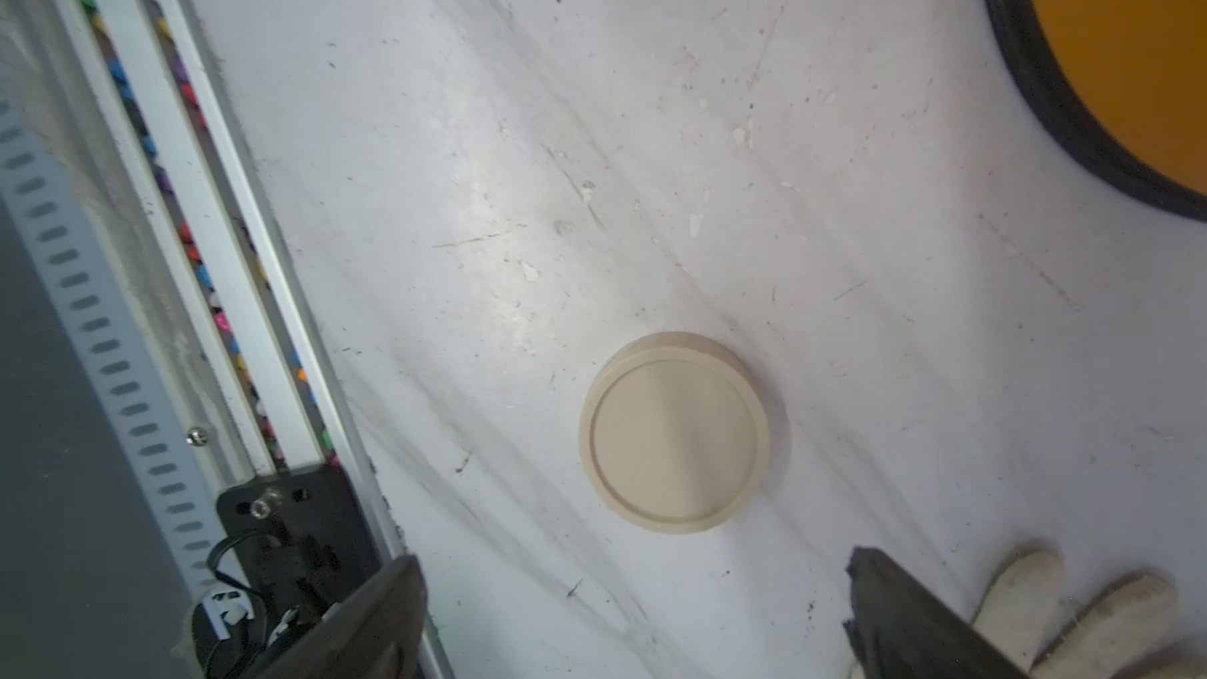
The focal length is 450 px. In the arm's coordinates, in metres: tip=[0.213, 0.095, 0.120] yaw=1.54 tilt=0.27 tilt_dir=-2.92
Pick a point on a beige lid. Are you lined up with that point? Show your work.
Beige lid: at (673, 432)
Going straight down, the gripper lands at: (650, 405)
Offset right in the image ≈ 0.009 m
Offset up in the image ≈ -0.012 m
Image right, in the arm's axes = (cos(yaw), sin(yaw)) = (cos(1.54), sin(1.54)) = (0.031, 1.000)
Image up, in the arm's axes = (-sin(yaw), cos(yaw)) = (-1.000, 0.031)
Move = offset right × image right + offset up × image up = 0.009 × (0.031, 1.000) + (-0.012) × (-1.000, 0.031) = (0.012, 0.009) m
Target = tip + move = (0.213, 0.095) + (0.012, 0.009) = (0.225, 0.104) m
Length of the move = √(0.012² + 0.009²) = 0.015 m
Lined up (within 0.02 m)? 0.015 < 0.02, so yes
